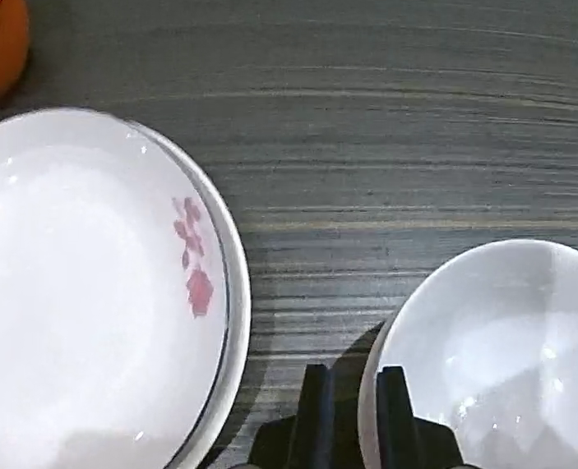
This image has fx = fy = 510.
**How much farther than the point at (444, 406) is the point at (528, 57) from the camera?**
roughly 129 millimetres

**What depth does the camera see the point at (420, 188) at?**
roughly 234 millimetres

**Measured from the camera, is the point at (163, 426) farther than the point at (498, 322)? Reply YES or NO.**
YES

**What's the length of the vector from the point at (479, 278) to the point at (528, 57)?**
roughly 198 millimetres

**From the camera's point of view, how much farther is the point at (225, 432) than the point at (479, 278)?**
roughly 62 millimetres

**In the actual world, the point at (498, 322) is how far from the point at (163, 426)?**
roughly 133 millimetres

